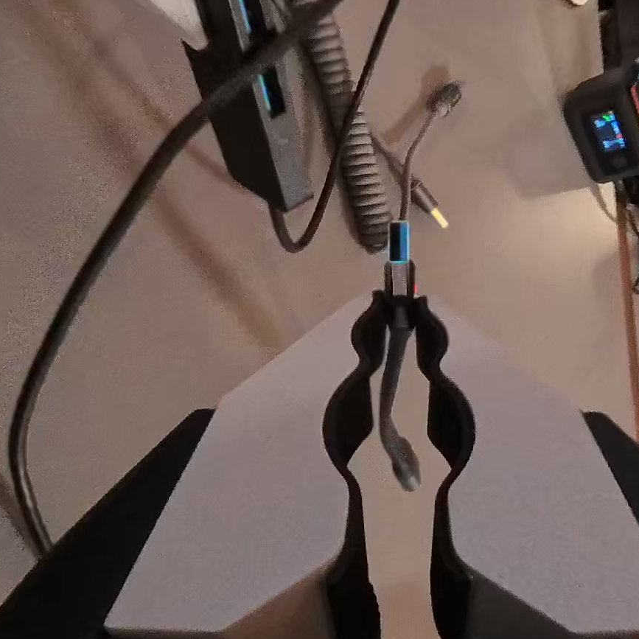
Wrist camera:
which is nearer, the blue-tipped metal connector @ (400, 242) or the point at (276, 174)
The blue-tipped metal connector @ (400, 242) is nearer.
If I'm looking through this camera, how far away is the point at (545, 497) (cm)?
Looks like 7.6 centimeters.
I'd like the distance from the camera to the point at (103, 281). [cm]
Estimated at 22.1 centimeters.
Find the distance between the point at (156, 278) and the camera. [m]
The camera is 0.233 meters from the point at (156, 278).
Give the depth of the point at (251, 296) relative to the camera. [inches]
The point at (251, 296) sits about 10.2 inches away.
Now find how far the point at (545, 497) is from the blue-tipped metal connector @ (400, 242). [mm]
About 76 millimeters, straight-line.
